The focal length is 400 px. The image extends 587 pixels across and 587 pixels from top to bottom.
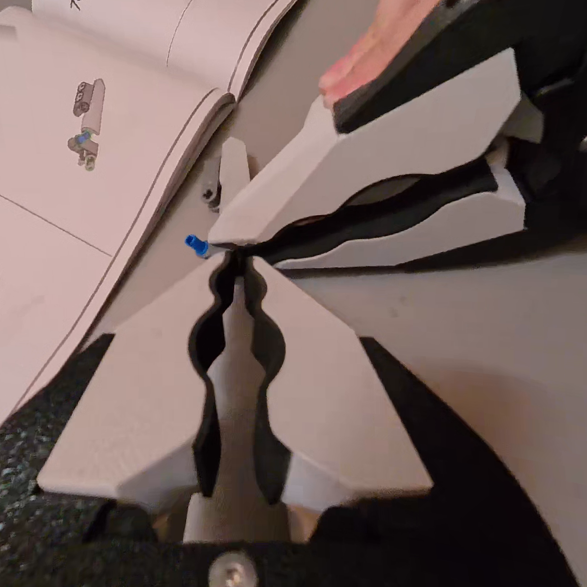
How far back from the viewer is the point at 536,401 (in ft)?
0.511

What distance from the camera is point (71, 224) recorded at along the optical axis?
0.163 meters

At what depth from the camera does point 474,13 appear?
9.1 centimetres

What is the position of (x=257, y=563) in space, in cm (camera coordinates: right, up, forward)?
(-0.5, -3.5, 5.1)

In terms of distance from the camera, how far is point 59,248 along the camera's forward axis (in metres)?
0.161

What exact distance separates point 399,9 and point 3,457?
145 mm

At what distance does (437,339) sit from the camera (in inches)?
6.32

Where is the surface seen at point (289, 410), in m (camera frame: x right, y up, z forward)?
(-0.001, -0.023, 0.077)

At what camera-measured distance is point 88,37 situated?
0.611 ft

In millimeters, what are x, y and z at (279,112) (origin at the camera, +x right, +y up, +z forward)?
(-8, 82, 187)

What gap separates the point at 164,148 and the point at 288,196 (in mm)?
71

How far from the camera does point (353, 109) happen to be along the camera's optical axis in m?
0.108

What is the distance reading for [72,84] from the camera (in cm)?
17.2

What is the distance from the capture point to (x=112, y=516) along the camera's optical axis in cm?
5.6
